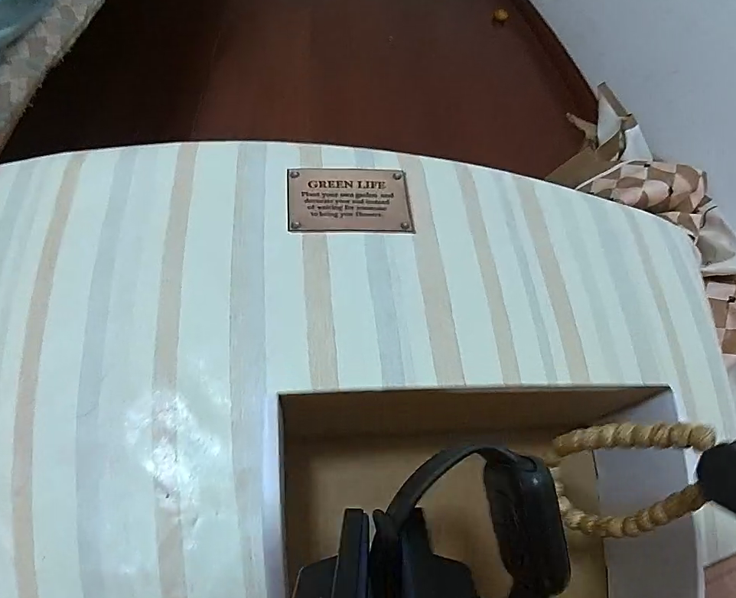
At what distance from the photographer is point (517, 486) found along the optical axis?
10.1 cm

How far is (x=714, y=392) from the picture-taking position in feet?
0.879

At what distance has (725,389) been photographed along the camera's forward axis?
0.272 meters

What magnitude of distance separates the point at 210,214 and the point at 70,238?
88 mm

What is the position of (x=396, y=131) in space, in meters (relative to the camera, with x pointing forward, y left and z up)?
(0.973, -0.059, 0.367)

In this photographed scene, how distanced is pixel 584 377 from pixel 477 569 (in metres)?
0.129

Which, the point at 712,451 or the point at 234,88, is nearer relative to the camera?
the point at 712,451

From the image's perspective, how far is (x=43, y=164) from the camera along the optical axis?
26.6 cm

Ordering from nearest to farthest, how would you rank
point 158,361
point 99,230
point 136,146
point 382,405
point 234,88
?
point 382,405
point 158,361
point 99,230
point 136,146
point 234,88

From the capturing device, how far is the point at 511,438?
215mm

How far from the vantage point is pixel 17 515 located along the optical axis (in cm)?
16.6

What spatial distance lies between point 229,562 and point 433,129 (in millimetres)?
981

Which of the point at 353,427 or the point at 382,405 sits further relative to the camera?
the point at 353,427

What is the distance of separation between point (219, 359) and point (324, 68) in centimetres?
102.2

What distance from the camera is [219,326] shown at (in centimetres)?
23.0

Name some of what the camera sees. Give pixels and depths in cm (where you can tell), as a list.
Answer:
- brown plaque (350, 202): 28.0 cm
- open white box (649, 569): 16.7 cm
- black watch (526, 523): 9.7 cm
- bracelet (626, 443)

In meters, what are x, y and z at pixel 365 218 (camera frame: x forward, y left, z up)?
(0.276, 0.002, 0.048)

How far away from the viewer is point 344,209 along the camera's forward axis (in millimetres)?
277
